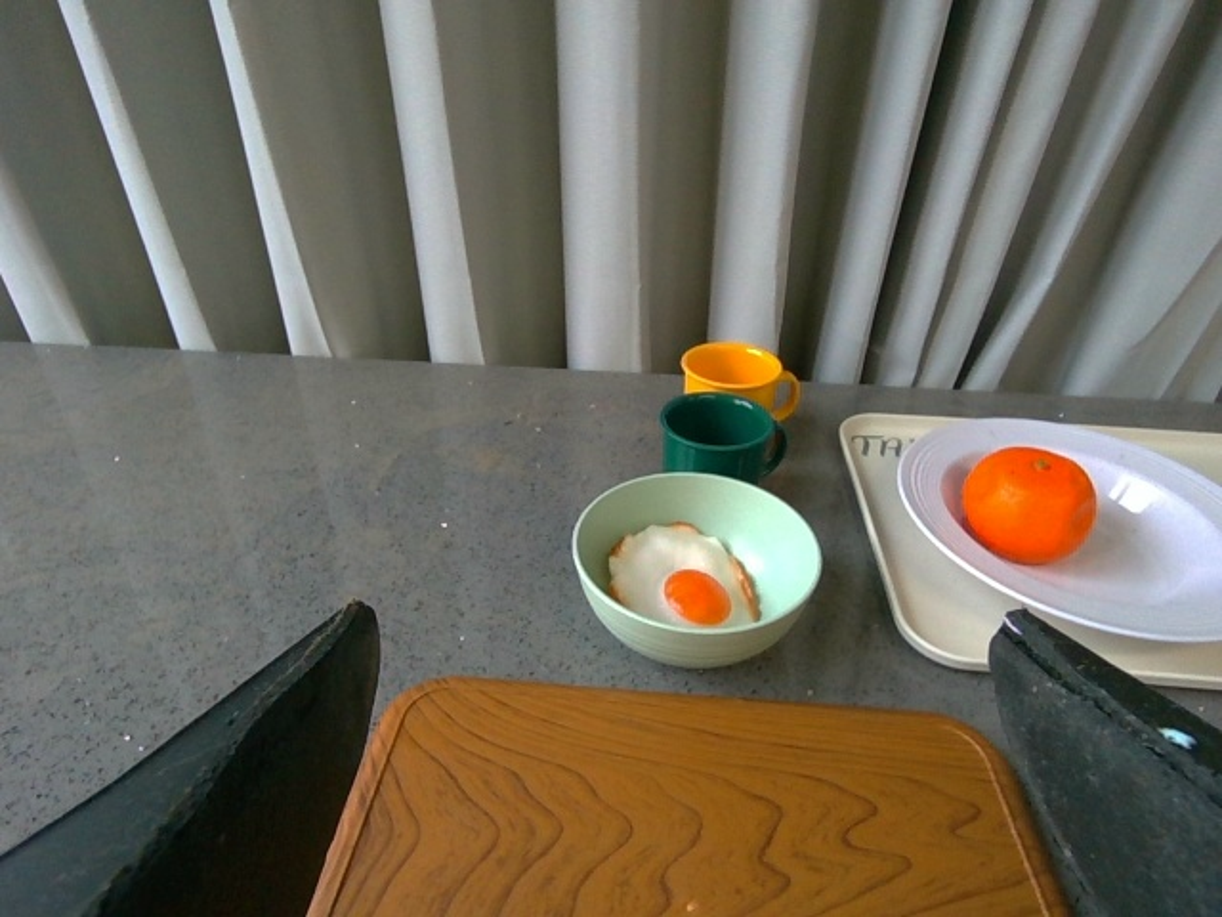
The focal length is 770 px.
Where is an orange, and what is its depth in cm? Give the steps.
Location: (1028, 497)
Edge pixels: (1010, 560), (1046, 451)
Size in pixels = sqrt((1046 - 1010)^2 + (560 - 451)^2) = 115 px
Physical size ≈ 6.9 cm
Depth = focal length * physical size / size in pixels = 770 * 6.9 / 115 = 46.2 cm
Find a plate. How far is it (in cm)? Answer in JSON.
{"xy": [1142, 577], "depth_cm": 45.9}
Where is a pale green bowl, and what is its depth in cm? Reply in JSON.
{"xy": [766, 533], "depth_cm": 43.8}
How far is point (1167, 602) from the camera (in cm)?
44.2
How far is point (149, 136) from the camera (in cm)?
61.3
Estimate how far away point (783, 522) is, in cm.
42.8
